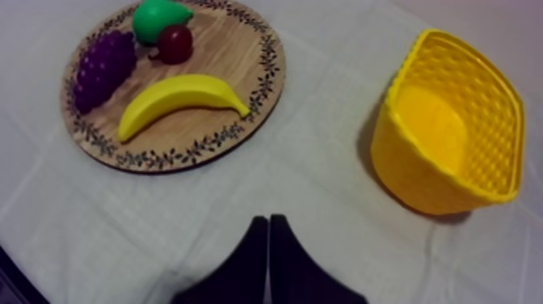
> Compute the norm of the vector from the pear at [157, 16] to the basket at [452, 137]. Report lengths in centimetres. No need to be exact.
approximately 45 cm
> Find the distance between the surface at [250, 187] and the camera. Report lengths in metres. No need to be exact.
approximately 0.34 m
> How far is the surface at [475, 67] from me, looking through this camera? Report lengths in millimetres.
approximately 363 mm
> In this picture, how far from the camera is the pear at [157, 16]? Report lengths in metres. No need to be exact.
approximately 0.37 m
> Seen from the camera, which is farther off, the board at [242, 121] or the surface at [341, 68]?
the surface at [341, 68]
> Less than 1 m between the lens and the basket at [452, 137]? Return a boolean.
true
